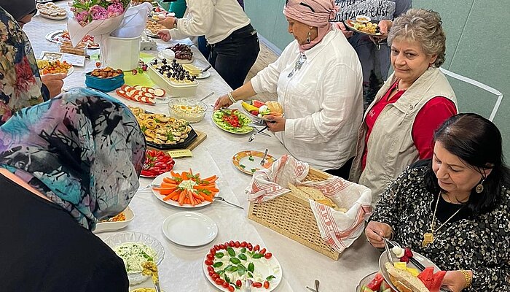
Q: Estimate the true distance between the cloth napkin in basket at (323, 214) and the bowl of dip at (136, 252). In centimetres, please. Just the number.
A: 65.2
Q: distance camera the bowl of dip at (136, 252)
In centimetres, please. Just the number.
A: 221.7
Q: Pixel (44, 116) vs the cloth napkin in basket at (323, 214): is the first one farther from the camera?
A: No.
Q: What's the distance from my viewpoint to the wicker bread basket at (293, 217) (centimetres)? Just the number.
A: 251.7
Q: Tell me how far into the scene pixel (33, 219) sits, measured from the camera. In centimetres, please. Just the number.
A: 161.4
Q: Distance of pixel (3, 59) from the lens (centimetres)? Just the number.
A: 225.9
